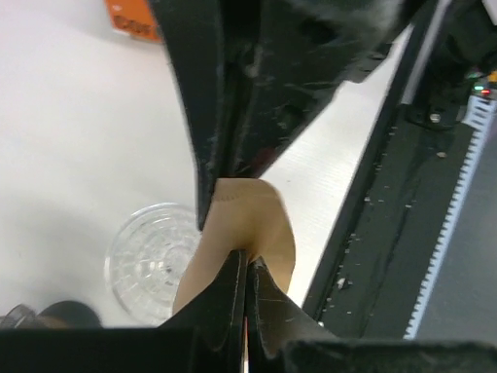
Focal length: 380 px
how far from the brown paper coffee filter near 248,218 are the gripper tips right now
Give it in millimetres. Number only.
23
